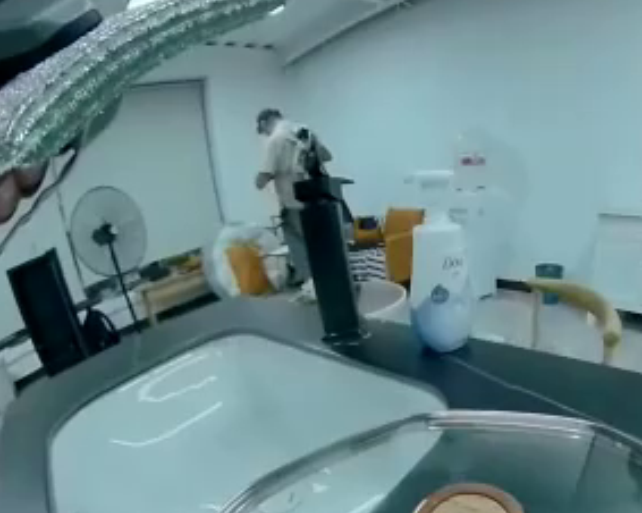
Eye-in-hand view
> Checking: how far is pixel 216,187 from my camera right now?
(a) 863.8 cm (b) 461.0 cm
(b) 461.0 cm
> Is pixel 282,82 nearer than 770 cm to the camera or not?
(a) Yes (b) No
(a) Yes
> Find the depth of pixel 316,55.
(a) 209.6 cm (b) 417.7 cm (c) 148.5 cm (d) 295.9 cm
(b) 417.7 cm
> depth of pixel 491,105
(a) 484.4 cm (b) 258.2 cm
(b) 258.2 cm
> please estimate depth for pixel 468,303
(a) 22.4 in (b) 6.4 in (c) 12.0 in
(c) 12.0 in
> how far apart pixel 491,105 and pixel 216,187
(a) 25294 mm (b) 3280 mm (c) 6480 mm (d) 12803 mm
(b) 3280 mm
